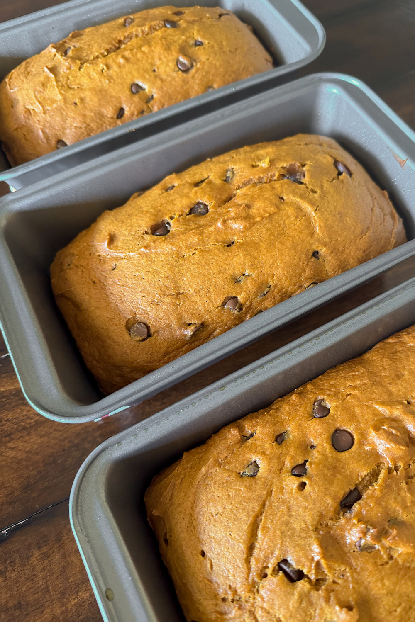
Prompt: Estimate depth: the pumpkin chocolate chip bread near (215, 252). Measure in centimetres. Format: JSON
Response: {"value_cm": 24.7}

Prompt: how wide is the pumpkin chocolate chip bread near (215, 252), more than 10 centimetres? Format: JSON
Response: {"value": false}

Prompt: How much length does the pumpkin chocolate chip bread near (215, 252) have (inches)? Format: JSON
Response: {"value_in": 5.9}

